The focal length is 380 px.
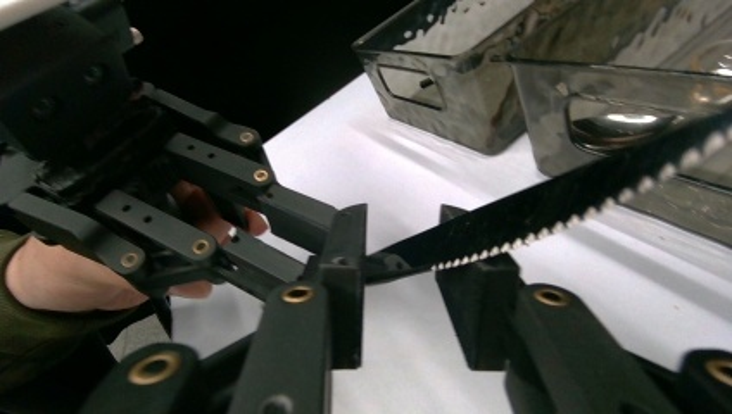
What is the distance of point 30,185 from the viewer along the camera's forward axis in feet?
0.447

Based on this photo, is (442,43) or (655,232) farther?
(442,43)

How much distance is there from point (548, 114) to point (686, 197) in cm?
6.8

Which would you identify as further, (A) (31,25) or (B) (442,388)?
(B) (442,388)

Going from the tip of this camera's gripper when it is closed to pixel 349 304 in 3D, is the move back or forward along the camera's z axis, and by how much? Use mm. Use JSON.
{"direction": "back", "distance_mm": 36}

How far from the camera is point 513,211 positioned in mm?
76

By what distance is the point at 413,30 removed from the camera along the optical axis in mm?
354

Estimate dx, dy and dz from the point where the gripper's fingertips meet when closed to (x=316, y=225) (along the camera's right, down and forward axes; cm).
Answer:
(-2.6, -0.2, 2.0)

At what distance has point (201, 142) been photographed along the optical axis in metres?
0.154

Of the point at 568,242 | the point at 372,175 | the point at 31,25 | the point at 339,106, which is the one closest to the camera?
the point at 31,25

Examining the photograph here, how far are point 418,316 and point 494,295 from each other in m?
0.131

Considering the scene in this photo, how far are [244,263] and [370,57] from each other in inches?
9.41

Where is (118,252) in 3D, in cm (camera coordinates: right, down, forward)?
(-8.3, 1.5, 12.5)

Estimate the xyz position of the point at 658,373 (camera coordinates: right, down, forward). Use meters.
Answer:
(0.048, 0.027, 0.060)

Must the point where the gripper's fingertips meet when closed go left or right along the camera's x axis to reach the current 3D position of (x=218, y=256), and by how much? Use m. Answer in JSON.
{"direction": "left", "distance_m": 0.057}

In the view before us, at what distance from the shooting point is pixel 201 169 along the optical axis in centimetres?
15.2

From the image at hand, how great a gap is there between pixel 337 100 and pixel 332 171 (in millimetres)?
159

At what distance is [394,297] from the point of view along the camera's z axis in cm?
21.5

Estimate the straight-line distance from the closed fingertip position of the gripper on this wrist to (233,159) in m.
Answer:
0.076

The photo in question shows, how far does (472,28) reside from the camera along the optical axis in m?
0.381

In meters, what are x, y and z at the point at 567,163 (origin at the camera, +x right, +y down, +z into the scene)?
(0.108, -0.025, 0.199)

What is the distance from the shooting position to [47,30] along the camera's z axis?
122 mm

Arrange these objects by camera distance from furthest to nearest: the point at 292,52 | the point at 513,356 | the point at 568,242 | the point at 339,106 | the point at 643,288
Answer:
the point at 292,52
the point at 339,106
the point at 568,242
the point at 643,288
the point at 513,356

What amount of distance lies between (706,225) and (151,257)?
21.4 cm

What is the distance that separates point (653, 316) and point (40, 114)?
0.238 meters

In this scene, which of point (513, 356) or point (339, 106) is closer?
point (513, 356)

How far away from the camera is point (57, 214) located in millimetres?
130
